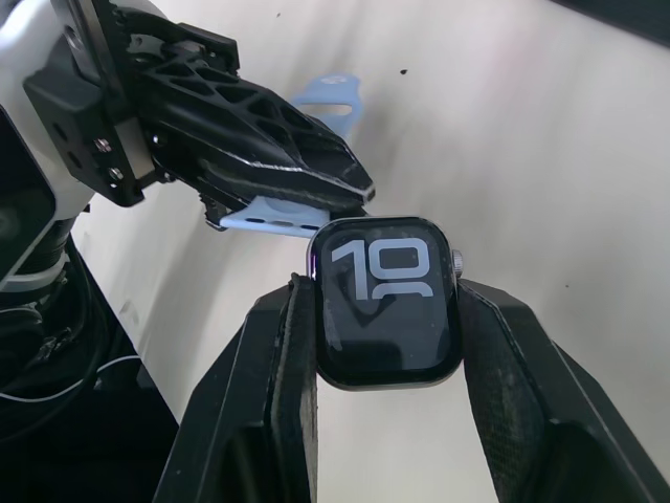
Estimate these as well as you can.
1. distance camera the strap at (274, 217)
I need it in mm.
115 mm.
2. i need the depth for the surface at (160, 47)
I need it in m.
0.126 m.
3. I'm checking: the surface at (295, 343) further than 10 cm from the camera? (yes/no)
No.
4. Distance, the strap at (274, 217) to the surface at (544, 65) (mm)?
117 mm.
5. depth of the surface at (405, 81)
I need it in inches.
7.6 in.
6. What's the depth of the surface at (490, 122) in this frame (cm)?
16.2 cm.
